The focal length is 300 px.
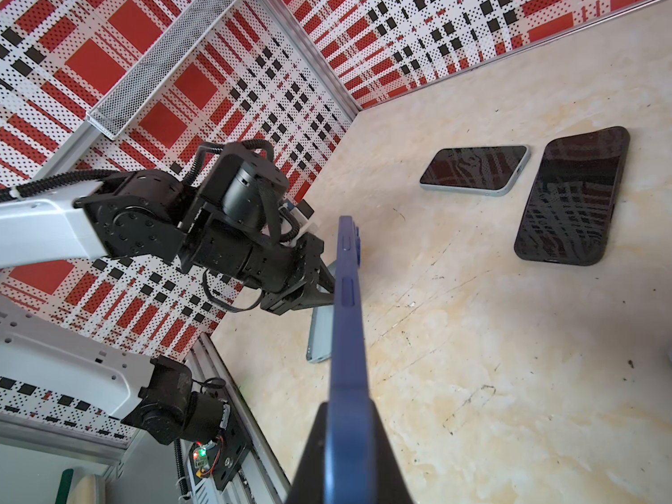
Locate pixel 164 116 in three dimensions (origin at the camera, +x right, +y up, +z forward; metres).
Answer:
(-0.380, 0.283, 0.673)

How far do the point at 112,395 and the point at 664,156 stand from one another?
652 mm

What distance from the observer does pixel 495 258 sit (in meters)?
0.333

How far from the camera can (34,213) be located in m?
0.260

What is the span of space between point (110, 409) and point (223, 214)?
30.8 cm

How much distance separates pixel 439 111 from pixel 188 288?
0.680m

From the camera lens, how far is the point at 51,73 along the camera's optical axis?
0.570 metres

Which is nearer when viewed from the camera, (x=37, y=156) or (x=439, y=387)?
(x=439, y=387)

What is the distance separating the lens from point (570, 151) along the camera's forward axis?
1.057 feet

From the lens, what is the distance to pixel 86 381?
373 millimetres

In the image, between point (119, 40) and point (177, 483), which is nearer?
point (177, 483)

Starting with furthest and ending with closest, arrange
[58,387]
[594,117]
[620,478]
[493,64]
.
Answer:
[493,64]
[58,387]
[594,117]
[620,478]

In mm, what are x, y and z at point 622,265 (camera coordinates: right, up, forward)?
(244, -10, 249)

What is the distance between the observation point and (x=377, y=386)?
348 millimetres

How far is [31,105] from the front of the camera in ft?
1.841

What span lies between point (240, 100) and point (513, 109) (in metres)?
0.617

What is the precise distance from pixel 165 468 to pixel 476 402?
1.869ft

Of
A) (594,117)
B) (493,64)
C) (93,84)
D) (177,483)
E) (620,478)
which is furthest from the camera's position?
(93,84)

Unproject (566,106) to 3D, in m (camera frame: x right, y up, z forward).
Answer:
(0.296, 0.175, 0.377)

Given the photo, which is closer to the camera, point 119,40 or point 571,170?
point 571,170

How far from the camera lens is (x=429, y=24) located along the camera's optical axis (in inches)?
24.30

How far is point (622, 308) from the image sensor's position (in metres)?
0.234

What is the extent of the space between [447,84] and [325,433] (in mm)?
696
